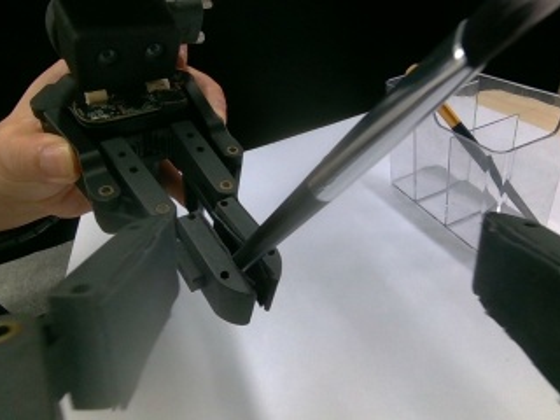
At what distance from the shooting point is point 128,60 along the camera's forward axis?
0.526 ft

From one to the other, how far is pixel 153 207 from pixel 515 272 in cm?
11.4

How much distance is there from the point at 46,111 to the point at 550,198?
29.5 centimetres

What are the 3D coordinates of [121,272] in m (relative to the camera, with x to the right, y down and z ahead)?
(-0.029, 0.012, 0.072)

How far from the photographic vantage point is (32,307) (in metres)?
1.371

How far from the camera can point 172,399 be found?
0.228 meters

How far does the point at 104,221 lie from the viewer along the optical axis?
0.146 m

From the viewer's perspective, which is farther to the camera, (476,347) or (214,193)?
(476,347)

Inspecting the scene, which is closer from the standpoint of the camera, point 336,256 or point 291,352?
point 291,352

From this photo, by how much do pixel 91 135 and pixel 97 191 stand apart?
3.2cm

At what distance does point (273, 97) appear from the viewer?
30.41 inches

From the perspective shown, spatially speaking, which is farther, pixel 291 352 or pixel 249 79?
pixel 249 79

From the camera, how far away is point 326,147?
45.4 cm

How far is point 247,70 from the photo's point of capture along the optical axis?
0.736 metres

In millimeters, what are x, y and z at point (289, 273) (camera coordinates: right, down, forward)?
(8, 49, 293)

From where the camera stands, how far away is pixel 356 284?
0.270 metres

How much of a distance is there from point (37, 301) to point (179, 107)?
59.61 inches

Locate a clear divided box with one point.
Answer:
(483, 149)
